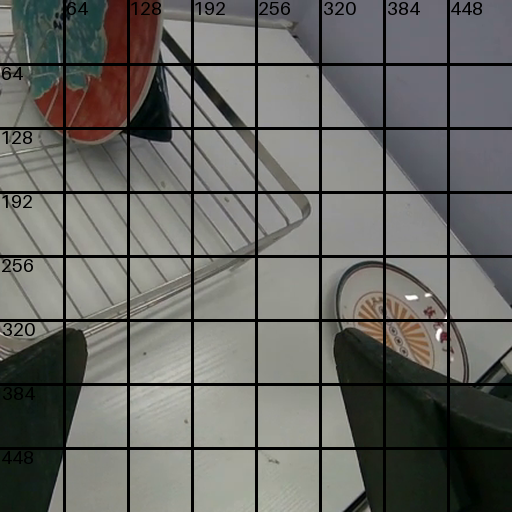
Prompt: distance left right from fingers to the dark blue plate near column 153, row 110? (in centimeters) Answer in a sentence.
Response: Laterally, the dark blue plate near column 153, row 110 lies away from the gripper tips by 6.6 cm to the left.

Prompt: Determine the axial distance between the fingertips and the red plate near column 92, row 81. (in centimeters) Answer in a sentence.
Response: Along the gripper's pointing direction, the red plate near column 92, row 81 lies ahead of the fingertips by 33.1 cm.

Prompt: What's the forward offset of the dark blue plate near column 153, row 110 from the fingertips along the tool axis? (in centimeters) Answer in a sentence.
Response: Measured along the approach axis, the fingertips are short of the dark blue plate near column 153, row 110 by 32.9 cm.

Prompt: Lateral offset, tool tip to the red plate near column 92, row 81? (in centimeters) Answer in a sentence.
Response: The side-to-side move that centers the gripper on the red plate near column 92, row 81 is 12.0 cm to the left.

